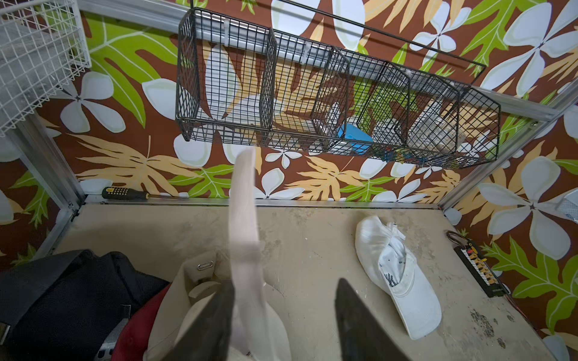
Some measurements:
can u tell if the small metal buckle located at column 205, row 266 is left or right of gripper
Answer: left
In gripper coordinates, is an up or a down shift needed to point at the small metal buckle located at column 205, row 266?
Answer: down
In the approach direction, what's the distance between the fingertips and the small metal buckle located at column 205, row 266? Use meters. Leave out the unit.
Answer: 0.171
